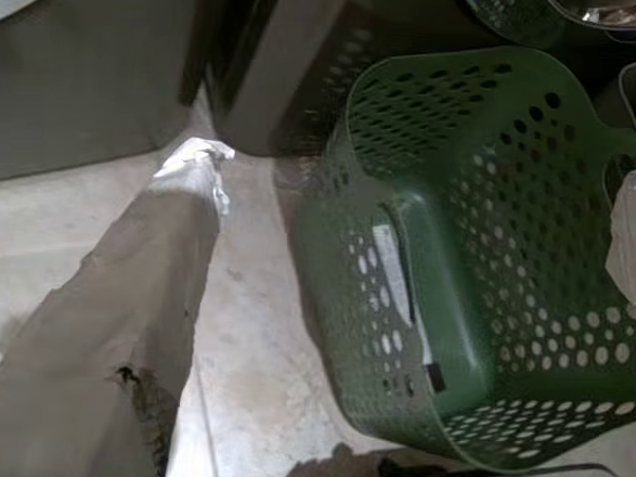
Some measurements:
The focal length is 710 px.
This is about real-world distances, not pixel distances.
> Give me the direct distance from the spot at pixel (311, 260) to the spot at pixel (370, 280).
The distance is about 17.8cm.
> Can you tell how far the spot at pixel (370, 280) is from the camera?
Its depth is about 65.9cm.
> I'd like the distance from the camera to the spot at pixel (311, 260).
I'd say 82.8cm.
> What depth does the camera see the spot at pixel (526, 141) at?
About 78.7cm.
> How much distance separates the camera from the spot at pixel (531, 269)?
It's about 82.6cm away.
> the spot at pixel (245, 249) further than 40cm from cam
Yes
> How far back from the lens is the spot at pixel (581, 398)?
74.0cm from the camera.
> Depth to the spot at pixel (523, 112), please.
77.1cm from the camera.
